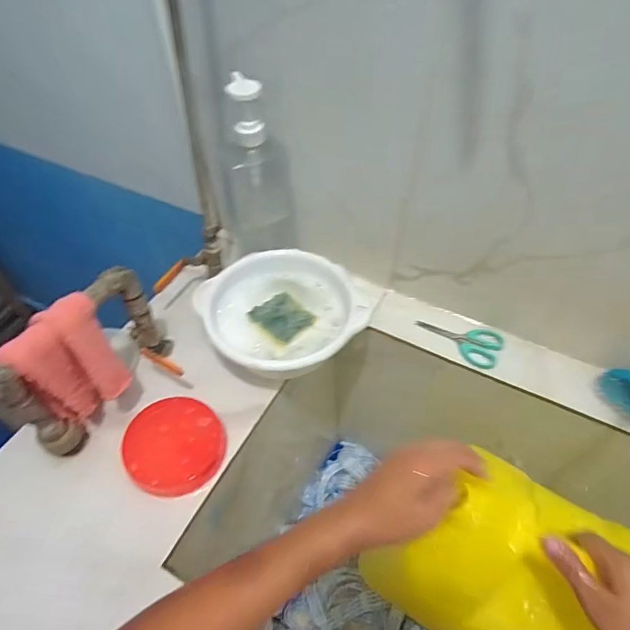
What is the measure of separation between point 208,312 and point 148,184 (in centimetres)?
81.1

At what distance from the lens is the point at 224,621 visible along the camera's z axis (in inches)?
11.28

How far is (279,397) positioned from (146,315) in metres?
0.21

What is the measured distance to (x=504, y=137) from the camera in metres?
0.47

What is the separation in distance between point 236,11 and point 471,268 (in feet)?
1.35

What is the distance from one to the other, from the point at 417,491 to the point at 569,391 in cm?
36.9

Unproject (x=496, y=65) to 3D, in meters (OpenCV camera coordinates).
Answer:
(0.168, -0.229, 0.430)

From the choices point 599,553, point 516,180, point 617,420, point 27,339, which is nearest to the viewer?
point 599,553

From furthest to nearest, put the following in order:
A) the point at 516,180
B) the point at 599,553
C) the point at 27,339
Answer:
the point at 516,180
the point at 27,339
the point at 599,553

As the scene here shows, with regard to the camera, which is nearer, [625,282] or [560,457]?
[625,282]

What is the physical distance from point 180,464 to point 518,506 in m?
0.36

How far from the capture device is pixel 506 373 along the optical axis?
0.61 meters

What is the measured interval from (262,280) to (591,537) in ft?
1.56

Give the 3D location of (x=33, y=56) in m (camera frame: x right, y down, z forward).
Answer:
(-0.626, -0.565, 1.003)

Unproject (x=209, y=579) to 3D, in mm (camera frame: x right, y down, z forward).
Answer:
(-81, 204, 309)

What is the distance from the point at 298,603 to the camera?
0.72 m

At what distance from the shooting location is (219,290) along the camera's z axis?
598 millimetres

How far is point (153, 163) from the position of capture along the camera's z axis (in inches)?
47.89

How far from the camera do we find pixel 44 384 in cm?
43.6

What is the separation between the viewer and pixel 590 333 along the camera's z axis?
1.862 feet

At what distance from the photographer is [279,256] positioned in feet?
2.05

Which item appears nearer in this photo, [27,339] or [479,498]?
[479,498]

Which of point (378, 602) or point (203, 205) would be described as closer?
point (203, 205)
